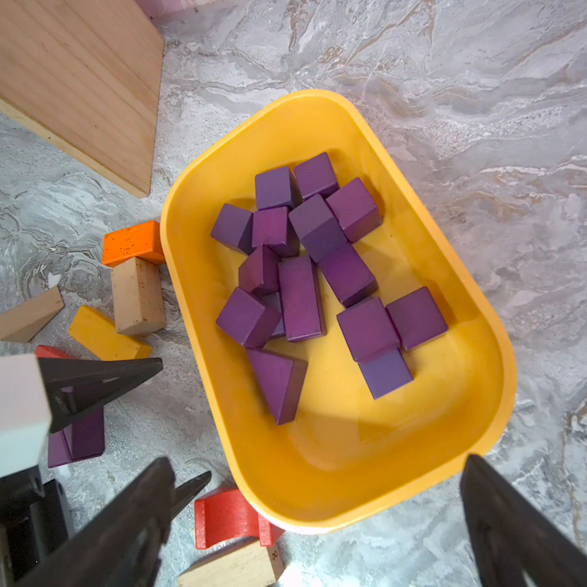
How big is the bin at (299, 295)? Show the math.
Real size: about 24.7 cm
Edge pixels: (204, 153), (425, 489)
Size in pixels = sqrt((425 - 204)^2 + (489 - 153)^2) = 402 px
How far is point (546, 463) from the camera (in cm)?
19.7
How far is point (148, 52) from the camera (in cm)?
37.3
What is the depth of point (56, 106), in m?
0.263
